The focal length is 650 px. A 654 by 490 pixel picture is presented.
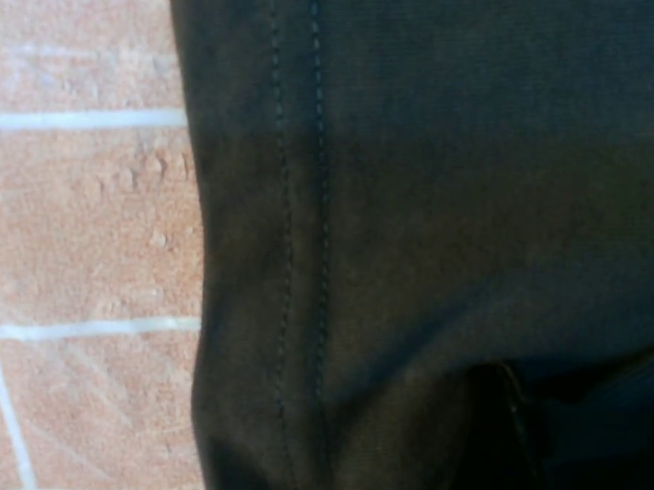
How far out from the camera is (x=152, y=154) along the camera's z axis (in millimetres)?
116

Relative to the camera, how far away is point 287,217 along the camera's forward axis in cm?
11.4

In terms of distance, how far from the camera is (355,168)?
0.111 m

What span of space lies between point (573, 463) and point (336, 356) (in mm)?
49

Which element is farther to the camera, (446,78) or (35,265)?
(35,265)

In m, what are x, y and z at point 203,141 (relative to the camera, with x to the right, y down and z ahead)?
(-0.021, -0.018, 0.113)

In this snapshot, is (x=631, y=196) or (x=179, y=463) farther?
(x=179, y=463)

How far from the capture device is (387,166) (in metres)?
0.110

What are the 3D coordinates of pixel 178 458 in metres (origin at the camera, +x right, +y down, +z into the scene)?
(-0.031, 0.044, 0.137)

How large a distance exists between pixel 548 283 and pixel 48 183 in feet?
0.295

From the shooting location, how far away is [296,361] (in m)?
0.121

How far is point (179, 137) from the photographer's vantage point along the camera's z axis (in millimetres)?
115

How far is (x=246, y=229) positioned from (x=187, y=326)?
2.5cm

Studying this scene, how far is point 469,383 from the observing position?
0.108m

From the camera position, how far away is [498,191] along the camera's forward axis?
109 millimetres

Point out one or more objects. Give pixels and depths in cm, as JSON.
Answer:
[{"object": "stitched hem", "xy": [297, 238], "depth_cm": 11.5}]
